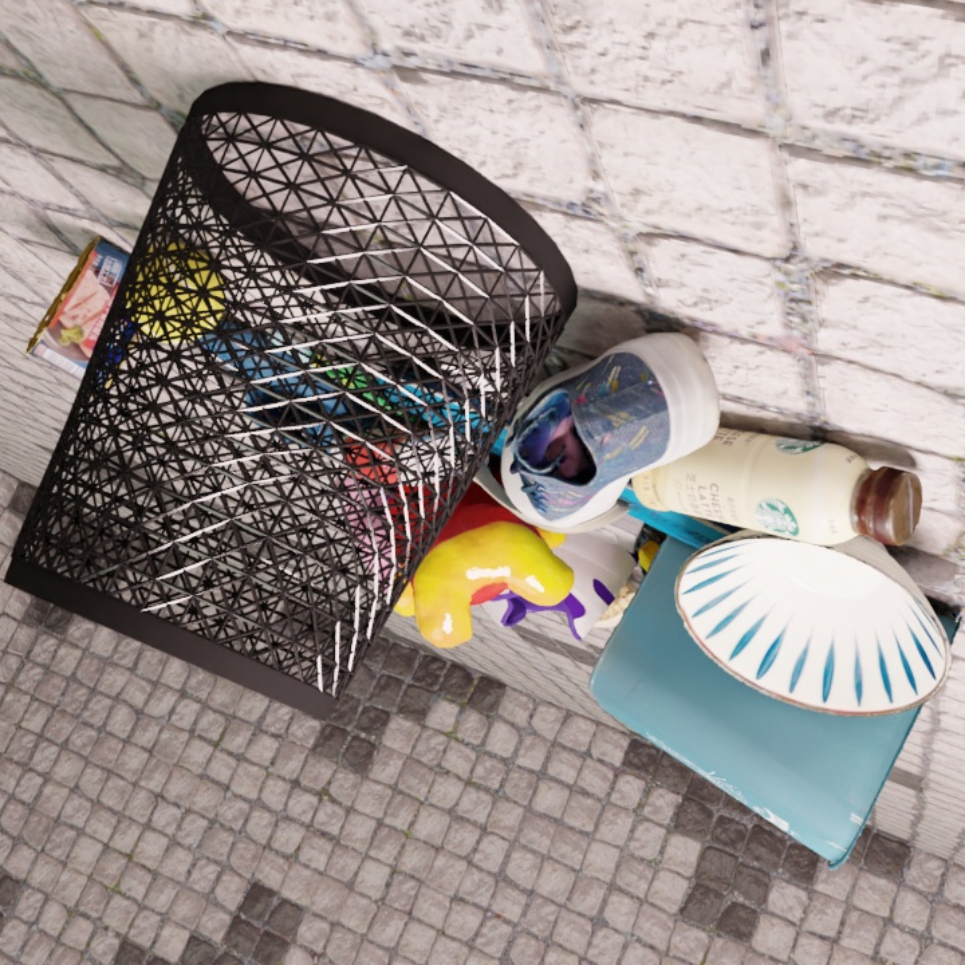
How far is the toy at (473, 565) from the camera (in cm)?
97.2
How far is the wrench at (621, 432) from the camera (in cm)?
84.0
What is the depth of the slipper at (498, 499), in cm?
86.5
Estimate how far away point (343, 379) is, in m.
0.907
